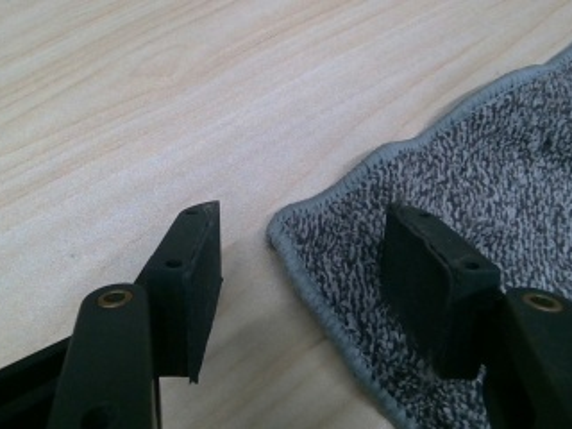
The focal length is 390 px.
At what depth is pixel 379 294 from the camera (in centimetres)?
11.3

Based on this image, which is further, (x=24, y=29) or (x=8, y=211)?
(x=24, y=29)

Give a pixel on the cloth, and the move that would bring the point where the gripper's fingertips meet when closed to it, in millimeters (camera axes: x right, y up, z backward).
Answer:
(535,161), offset (78, 25, -18)

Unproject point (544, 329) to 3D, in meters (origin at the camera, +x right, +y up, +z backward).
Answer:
(0.040, -0.018, -0.061)

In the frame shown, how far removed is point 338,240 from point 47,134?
101 millimetres

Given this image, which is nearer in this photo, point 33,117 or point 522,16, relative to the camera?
point 33,117

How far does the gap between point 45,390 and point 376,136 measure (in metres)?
0.113

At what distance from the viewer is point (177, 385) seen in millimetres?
104

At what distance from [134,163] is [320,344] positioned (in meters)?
0.080

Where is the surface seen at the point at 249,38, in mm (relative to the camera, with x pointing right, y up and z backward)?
(-13, 64, -141)

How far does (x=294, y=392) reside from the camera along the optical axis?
0.347 feet

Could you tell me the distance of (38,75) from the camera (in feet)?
0.430

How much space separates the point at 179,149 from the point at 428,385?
9.7cm

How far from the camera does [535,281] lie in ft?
0.331

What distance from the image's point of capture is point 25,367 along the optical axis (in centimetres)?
6.3

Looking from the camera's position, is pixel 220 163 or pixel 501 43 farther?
pixel 501 43

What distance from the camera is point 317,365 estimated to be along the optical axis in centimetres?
10.8

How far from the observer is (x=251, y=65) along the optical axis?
137 mm
